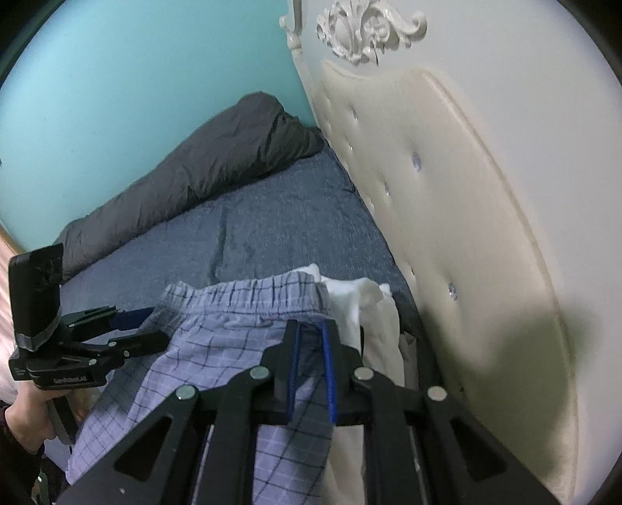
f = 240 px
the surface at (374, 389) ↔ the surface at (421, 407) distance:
2 cm
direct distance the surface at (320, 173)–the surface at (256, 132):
25 cm
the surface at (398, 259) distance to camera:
40 cm
